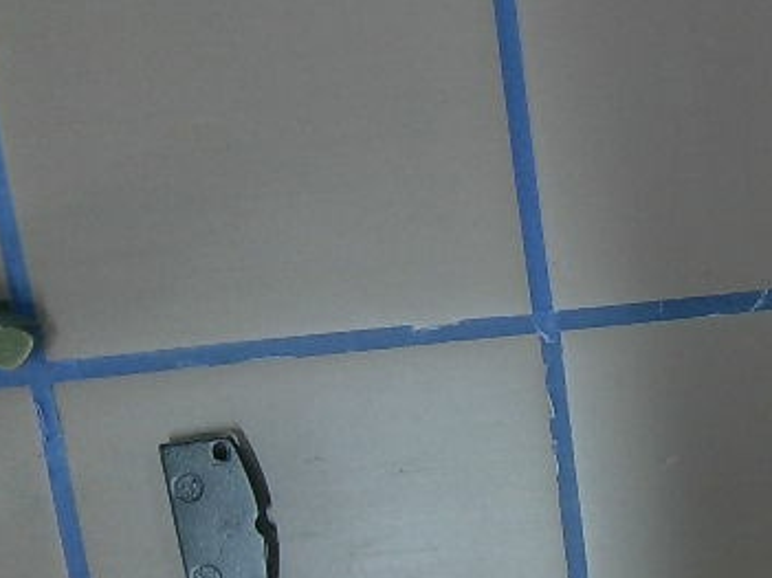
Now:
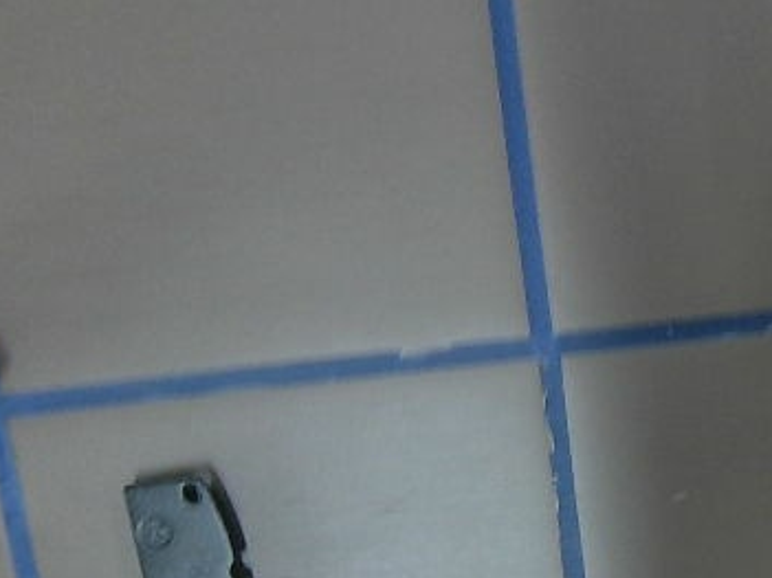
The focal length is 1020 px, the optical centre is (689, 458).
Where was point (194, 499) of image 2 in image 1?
[223, 458]
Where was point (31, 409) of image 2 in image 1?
[75, 375]
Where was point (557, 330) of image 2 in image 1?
[557, 308]
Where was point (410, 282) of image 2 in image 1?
[424, 260]
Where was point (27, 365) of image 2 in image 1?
[72, 336]
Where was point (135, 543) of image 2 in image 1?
[169, 498]
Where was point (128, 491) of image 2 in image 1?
[163, 449]
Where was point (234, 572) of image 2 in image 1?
[259, 526]
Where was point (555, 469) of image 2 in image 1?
[556, 434]
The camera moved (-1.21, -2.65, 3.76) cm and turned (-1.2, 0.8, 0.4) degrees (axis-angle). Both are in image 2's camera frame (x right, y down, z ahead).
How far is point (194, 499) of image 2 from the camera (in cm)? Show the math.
In image 1: (223, 458)
Lens distortion: small
Corrected for the turn = (223, 458) rotated by (1.2, -0.8, -0.4) degrees = (206, 440)
Shift in y = 440 − 499 = -59 px
Pixels from centre = 440 − 458 = -18 px
Depth = (focal length × move down − pixels from centre × move ahead) / shift = (1020 × (-2.65) − (-18) × 3.76) / (-59) = (-2703 − (-67.68)) / (-59) = -2635.32 / (-59) = 44.7 cm
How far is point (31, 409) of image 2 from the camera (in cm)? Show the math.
In image 1: (75, 375)
Lens distortion: small
Corrected for the turn = (75, 375) rotated by (1.2, -0.8, -0.4) degrees = (54, 357)
Shift in y = 357 − 409 = -52 px
Pixels from centre = 357 − 458 = -101 px
Depth = (focal length × move down − pixels from centre × move ahead) / shift = (1020 × (-2.65) − (-101) × 3.76) / (-52) = (-2703 − (-379.76)) / (-52) = -2323.24 / (-52) = 44.7 cm
